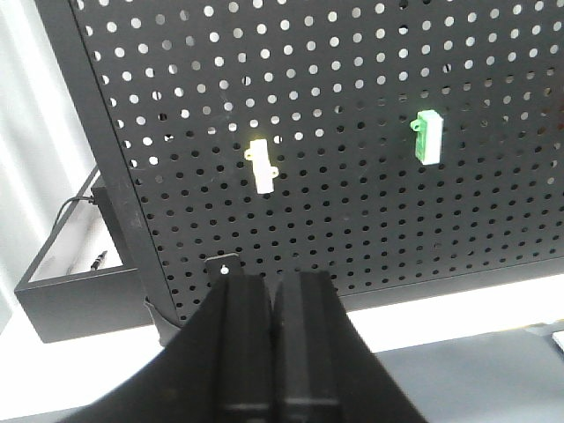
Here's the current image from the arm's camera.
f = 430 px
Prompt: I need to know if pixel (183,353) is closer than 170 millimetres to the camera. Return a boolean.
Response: True

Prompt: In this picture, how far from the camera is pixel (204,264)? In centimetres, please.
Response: Depth: 37.7 centimetres.

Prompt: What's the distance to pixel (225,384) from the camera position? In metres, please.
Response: 0.072 metres.

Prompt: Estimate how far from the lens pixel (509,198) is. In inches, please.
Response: It's roughly 14.7 inches from the lens.

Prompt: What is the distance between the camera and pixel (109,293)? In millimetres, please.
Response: Pixel (109,293) sits about 420 millimetres away.

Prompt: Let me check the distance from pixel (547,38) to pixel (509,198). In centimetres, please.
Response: My estimate is 13.1 centimetres.

